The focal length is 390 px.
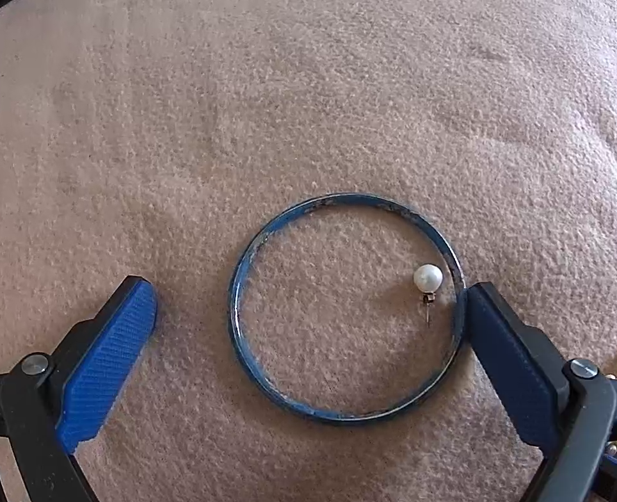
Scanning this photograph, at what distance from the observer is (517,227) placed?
12.2 cm

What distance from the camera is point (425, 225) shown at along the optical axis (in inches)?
4.76

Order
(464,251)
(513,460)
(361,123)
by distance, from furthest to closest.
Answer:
1. (361,123)
2. (464,251)
3. (513,460)

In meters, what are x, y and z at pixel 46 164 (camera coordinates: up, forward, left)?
(0.031, 0.136, 0.110)

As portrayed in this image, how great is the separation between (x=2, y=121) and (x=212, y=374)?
0.17 m

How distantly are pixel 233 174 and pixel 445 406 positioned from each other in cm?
10.1

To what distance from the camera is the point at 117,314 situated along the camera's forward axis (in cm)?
9.2

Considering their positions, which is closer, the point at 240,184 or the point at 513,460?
the point at 513,460

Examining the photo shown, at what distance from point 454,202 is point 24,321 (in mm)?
153

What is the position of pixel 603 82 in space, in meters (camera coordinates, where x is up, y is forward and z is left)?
(0.080, 0.152, -0.159)

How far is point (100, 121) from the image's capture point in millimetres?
145

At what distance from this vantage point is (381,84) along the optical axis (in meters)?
0.15

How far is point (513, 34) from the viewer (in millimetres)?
167

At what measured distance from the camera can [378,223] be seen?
0.406 ft

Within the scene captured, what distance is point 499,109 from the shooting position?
0.471 feet

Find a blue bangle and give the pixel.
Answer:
(345,309)

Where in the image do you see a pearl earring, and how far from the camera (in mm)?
(428, 282), 112 mm

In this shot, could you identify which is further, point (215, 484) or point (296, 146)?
point (296, 146)

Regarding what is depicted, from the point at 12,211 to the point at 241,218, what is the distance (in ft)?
0.32
